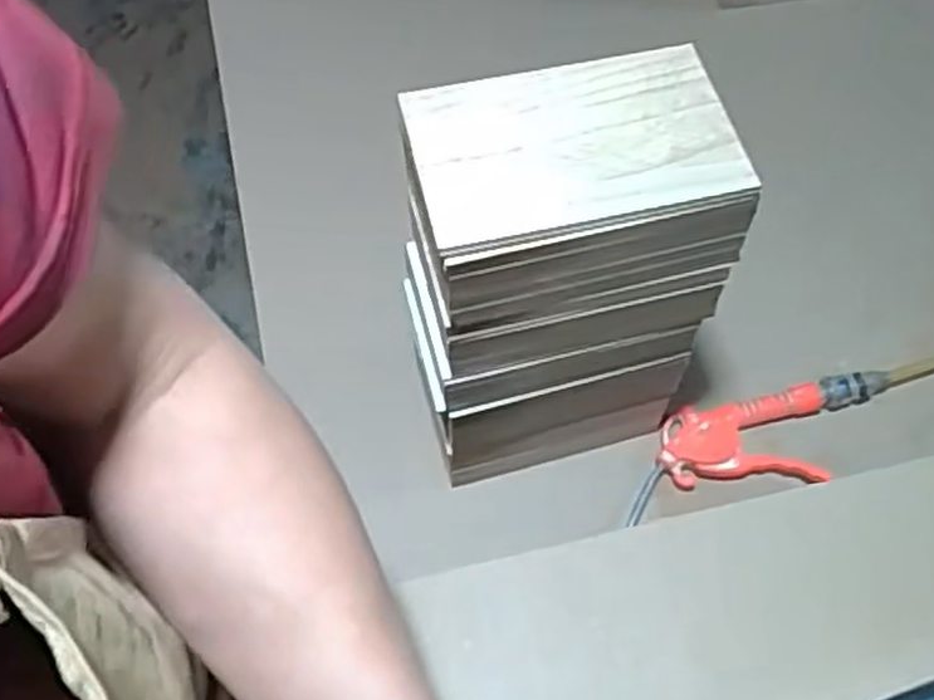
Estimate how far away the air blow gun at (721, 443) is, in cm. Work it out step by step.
Opposite edges: (625, 526), (890, 373)
Physical span ≈ 22.7 cm
Span in pixels = √((890 - 625)² + (526 - 373)²) = 306 px
Focal length ≈ 920 px
Distance from the camera = focal length · physical span / span in pixels = 920 · 22.7 / 306 = 68.2 cm
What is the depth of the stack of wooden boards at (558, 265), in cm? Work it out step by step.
Opposite edges: (572, 62), (572, 455)
Physical span ≈ 24.3 cm
Span in pixels = 455 - 62 = 393 px
Distance from the camera = focal length · physical span / span in pixels = 920 · 24.3 / 393 = 56.9 cm
